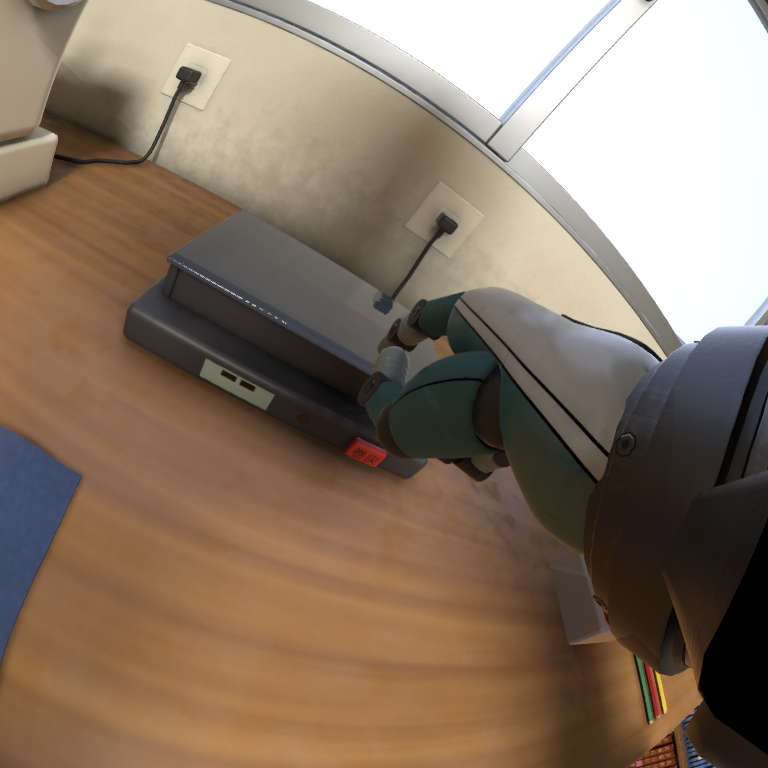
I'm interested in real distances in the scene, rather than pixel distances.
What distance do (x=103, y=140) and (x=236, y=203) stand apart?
0.850ft

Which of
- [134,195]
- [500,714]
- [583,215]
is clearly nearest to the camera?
[500,714]

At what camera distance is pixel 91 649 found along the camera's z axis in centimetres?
8.8

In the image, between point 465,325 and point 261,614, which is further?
point 261,614

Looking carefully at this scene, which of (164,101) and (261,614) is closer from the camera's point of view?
(261,614)

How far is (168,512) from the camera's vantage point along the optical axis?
157 millimetres

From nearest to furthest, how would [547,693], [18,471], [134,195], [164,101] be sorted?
[18,471] < [547,693] < [134,195] < [164,101]

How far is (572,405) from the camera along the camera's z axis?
0.203 feet

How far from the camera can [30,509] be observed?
0.344 feet

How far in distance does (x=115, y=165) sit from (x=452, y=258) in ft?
1.63

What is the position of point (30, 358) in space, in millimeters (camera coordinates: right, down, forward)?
(-208, -15, 146)

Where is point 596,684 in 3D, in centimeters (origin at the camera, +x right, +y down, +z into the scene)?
(20.2, 28.6, 22.7)

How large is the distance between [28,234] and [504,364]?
361mm

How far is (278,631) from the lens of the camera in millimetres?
148

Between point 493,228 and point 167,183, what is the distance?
457 millimetres

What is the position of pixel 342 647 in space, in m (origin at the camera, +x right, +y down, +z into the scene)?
(-0.022, 0.139, 0.160)

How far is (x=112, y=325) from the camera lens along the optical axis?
0.669 ft

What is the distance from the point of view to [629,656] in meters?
0.28

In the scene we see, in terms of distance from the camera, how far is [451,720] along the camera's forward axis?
152mm

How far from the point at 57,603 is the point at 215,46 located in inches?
23.33

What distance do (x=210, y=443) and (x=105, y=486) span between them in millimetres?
71

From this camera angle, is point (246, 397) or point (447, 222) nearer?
point (246, 397)

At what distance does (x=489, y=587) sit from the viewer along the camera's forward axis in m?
0.25
